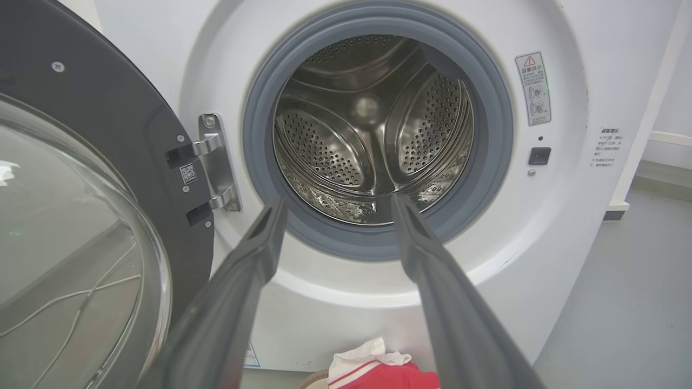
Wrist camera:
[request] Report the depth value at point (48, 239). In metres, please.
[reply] 0.211 m.
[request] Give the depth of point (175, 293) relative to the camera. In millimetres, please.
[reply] 307 mm.
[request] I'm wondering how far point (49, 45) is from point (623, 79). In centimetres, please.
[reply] 52.1 cm.
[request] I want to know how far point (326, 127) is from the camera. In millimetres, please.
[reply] 729 mm.
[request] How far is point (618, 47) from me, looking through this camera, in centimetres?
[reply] 25.2 cm.
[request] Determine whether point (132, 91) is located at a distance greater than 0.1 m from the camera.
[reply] Yes.
